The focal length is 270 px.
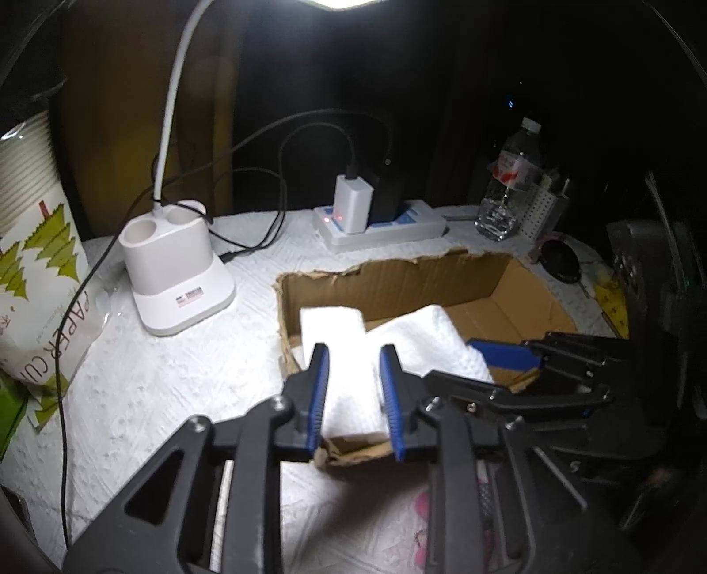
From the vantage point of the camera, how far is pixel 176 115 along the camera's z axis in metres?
0.273

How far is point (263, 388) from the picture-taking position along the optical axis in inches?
7.42

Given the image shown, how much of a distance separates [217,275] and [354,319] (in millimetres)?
148

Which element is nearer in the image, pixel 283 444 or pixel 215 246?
pixel 283 444

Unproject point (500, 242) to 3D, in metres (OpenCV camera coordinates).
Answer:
(0.266, -0.076, 0.430)

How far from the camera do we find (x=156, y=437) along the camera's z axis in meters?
0.134

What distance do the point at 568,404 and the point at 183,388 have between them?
24.4cm

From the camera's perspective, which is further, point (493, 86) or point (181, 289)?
point (493, 86)

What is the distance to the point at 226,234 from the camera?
0.301 meters

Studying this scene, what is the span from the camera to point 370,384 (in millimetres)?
170

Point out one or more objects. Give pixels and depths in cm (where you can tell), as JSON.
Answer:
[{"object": "white desk lamp", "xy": [177, 274], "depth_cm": 21.9}, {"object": "water bottle", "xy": [513, 186]}, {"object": "counter", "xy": [186, 367], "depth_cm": 18.3}]

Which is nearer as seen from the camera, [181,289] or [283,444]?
[283,444]

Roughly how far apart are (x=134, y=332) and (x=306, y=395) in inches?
8.26

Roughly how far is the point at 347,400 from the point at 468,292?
194 mm

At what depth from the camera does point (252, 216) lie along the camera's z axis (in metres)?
0.334

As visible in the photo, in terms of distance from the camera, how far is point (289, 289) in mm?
190

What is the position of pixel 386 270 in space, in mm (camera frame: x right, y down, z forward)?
(28, -11, 218)

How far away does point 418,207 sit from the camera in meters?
0.402
